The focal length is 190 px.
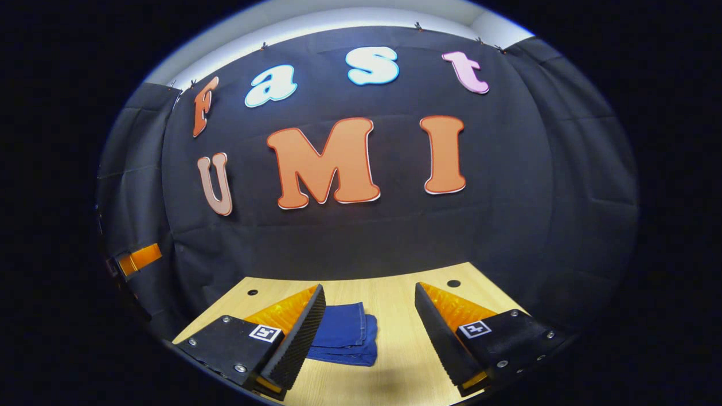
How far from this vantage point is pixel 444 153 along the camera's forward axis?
56.5 cm

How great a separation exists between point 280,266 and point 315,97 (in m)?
0.765

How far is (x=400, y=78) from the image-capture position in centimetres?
48.1

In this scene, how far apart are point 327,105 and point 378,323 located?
78.9 cm

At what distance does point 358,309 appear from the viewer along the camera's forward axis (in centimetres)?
46.5

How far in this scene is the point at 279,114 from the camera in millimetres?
515

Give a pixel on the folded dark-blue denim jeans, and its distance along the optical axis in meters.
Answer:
(346, 334), 0.362 meters

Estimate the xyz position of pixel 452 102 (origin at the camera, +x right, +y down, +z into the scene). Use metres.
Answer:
(0.325, -0.409, 0.506)

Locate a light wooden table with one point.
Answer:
[392, 293]

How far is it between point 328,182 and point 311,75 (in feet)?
1.452

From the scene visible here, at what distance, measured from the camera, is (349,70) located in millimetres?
471

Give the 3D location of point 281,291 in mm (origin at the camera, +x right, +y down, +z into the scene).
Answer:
(-347, 434, 660)

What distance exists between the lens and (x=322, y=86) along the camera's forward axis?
48.8cm

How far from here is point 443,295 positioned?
0.346ft

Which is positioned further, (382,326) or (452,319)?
(382,326)

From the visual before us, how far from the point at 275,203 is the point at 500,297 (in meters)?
0.884

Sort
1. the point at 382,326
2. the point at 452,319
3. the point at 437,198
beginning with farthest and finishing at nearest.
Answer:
the point at 437,198 → the point at 382,326 → the point at 452,319

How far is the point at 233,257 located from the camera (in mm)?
694

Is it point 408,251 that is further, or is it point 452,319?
point 408,251
